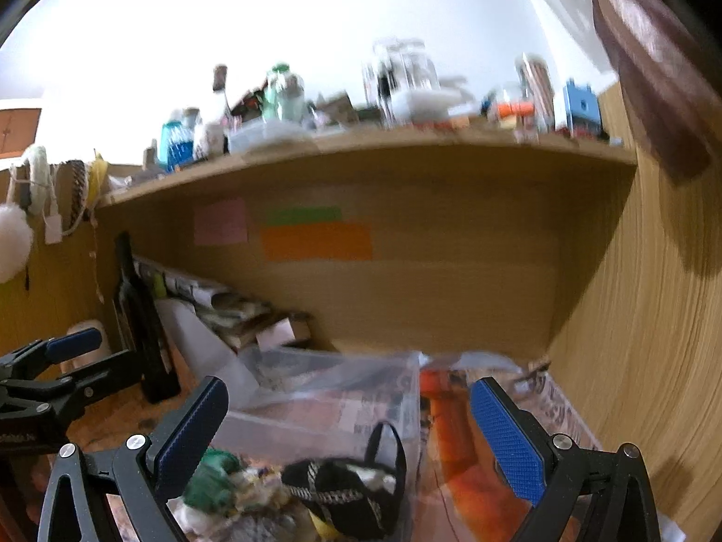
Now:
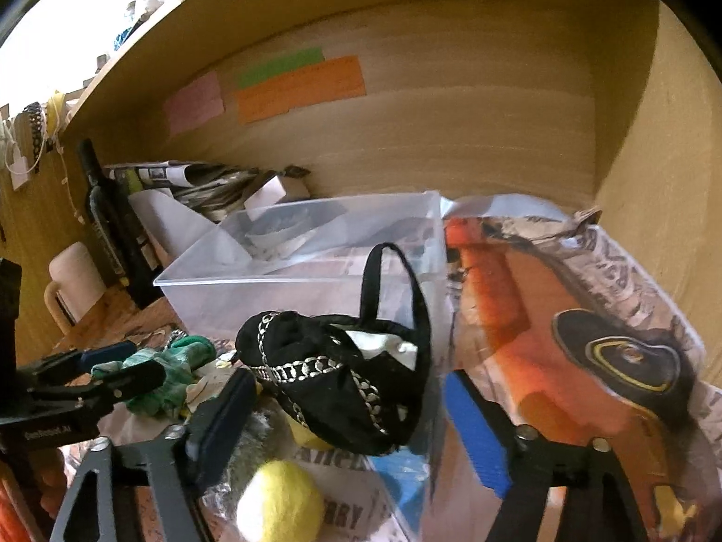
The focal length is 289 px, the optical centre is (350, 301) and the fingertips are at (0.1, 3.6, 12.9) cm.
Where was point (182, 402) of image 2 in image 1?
[231, 503]
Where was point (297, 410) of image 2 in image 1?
[327, 516]
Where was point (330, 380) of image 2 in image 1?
[355, 502]
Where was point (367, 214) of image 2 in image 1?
[359, 364]
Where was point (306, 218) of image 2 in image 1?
[308, 360]
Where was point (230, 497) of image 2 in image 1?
out of view
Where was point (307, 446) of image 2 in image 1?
[323, 536]
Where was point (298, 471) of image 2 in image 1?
out of view
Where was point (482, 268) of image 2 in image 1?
[445, 416]
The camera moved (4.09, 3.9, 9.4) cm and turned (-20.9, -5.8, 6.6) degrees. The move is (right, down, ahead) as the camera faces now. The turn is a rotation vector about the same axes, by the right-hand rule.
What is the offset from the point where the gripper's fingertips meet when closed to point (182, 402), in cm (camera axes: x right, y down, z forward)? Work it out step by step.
In image 1: (231, 503)
Lens distortion: large, but it has little effect on this depth
Corrected for the turn = (231, 503) rotated by (20.9, 5.8, -6.6) degrees = (294, 378)
Shift in x = 294 - 182 = 112 px
Pixels from centre = 294 - 350 = -56 px
Depth = (focal length · move right - pixels from centre · move ahead) / shift = (289 · 4.09 - (-56) · 9.4) / 112 = (1182.01 - (-526.4)) / 112 = 1708.41 / 112 = 15.3 cm
Right of the camera ≈ -10.6 cm
Down from the camera ≈ 6.4 cm
From the fingertips = (right, down, depth) - fingertips = (-10.6, 6.4, 15.3) - (0.1, 3.6, 12.9) = (-10.7, 2.8, 2.4) cm
Is that point where the fingertips would close? no
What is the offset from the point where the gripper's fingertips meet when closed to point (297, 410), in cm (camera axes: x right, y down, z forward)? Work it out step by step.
In image 1: (327, 516)
Lens distortion: large, but it has little effect on this depth
Corrected for the turn = (327, 516) rotated by (20.9, 5.8, -6.6) degrees = (373, 382)
Shift in x = 373 - 297 = 76 px
Pixels from centre = 373 - 350 = 23 px
Depth = (focal length · move right - pixels from centre · move ahead) / shift = (289 · 4.09 - 23 · 9.4) / 76 = (1182.01 - 216.2) / 76 = 965.81 / 76 = 12.7 cm
Right of the camera ≈ -2.5 cm
Down from the camera ≈ 5.1 cm
From the fingertips = (right, down, depth) - fingertips = (-2.5, 5.1, 12.7) - (0.1, 3.6, 12.9) = (-2.6, 1.5, -0.2) cm
Is that point where the fingertips would close? maybe
